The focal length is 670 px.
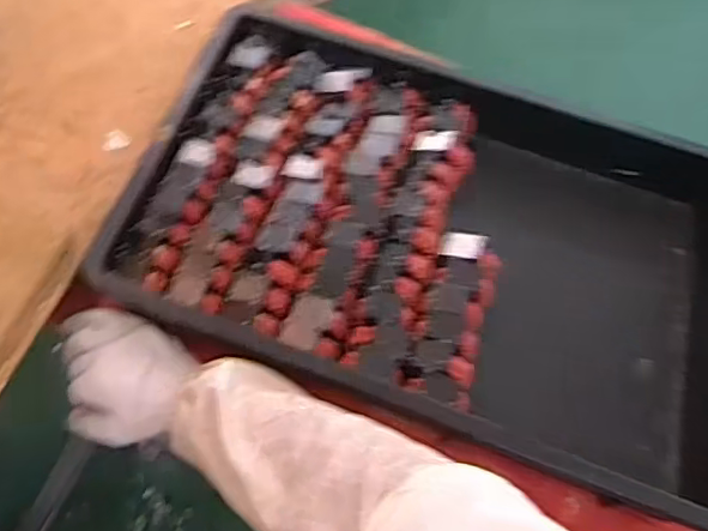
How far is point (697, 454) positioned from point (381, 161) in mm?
389

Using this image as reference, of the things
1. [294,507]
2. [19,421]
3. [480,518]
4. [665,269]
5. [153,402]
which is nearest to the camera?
[480,518]

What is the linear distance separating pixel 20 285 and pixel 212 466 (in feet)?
0.721

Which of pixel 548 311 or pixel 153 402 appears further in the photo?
pixel 548 311

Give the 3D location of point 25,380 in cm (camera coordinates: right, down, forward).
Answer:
(-56.8, 20.2, 110.3)

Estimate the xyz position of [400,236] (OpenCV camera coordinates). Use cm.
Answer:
(3.9, -2.8, 64.2)

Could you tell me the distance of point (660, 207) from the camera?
757 mm

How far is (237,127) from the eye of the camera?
0.675 m

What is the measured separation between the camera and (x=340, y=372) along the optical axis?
567mm

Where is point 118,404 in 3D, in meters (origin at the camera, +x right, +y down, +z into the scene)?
(-0.202, 0.119, 0.558)

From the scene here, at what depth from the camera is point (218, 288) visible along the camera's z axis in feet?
1.961

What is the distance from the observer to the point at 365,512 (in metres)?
0.429

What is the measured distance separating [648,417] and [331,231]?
318 mm

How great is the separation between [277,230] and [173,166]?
124 mm

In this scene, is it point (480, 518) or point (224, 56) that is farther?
point (224, 56)

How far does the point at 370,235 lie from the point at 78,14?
422mm

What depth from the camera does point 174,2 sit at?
2.439ft

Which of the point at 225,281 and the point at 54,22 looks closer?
the point at 225,281

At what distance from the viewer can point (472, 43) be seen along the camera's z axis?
1960 mm

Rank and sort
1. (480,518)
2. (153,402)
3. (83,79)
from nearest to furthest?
(480,518)
(153,402)
(83,79)

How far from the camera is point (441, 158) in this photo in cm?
69.9

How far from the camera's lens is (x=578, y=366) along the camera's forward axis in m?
0.662

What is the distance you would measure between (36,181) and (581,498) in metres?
0.556
